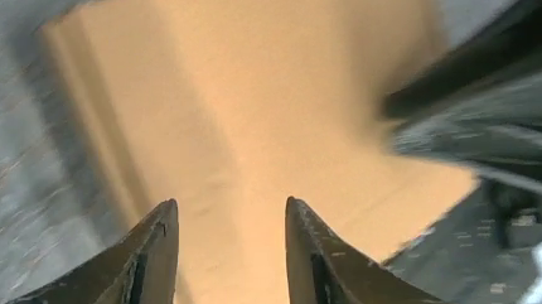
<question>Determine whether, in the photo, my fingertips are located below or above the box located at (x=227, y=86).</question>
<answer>below</answer>
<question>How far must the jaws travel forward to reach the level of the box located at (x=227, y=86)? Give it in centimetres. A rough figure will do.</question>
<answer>7cm</answer>
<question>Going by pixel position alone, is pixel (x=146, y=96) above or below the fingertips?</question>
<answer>above</answer>
